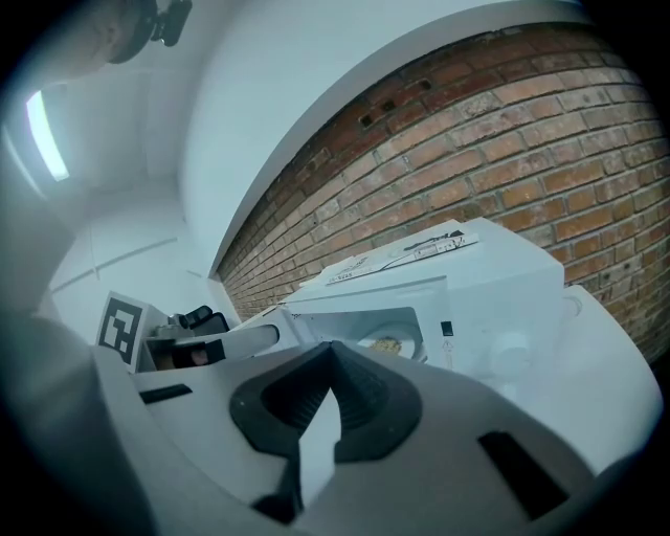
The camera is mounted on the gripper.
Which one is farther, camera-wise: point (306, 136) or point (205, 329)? point (205, 329)
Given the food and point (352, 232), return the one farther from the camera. point (352, 232)
